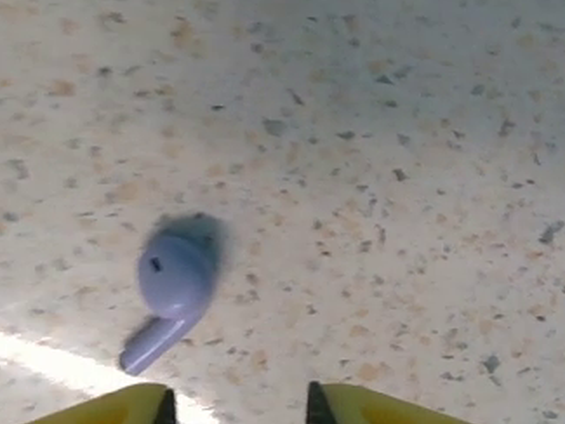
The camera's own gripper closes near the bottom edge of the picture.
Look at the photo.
The small lilac-grey rounded earbud sits on which side of the fingers, left or right?

Easy: left.

Tell me how much farther the gripper must advance to line up with the small lilac-grey rounded earbud. Give it in cm.

4.5 cm from the fingertips.

